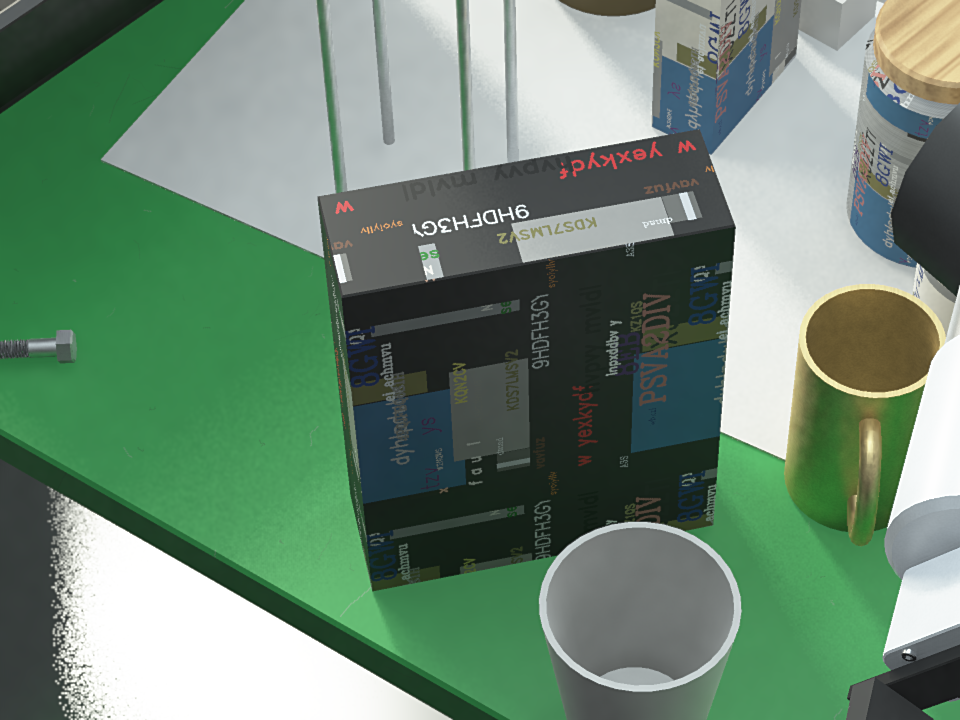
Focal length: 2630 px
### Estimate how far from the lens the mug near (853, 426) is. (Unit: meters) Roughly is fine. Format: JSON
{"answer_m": 1.2}

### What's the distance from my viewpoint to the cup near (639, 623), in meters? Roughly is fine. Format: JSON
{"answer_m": 1.2}

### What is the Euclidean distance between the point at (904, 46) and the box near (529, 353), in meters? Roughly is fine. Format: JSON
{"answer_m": 0.3}

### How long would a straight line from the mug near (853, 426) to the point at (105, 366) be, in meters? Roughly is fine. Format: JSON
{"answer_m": 0.4}

